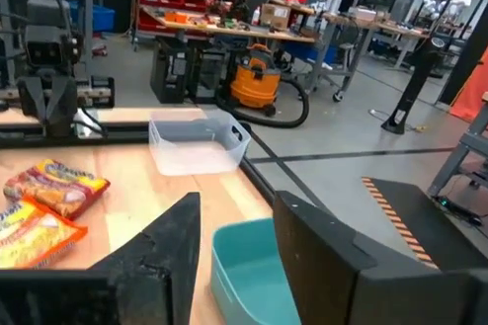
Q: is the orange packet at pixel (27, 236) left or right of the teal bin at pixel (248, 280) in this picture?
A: left
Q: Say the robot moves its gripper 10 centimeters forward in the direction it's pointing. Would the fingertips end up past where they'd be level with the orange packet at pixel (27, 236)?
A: nope
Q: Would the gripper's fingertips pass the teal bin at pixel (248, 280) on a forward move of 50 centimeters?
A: yep
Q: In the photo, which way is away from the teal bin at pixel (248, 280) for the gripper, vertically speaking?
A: up
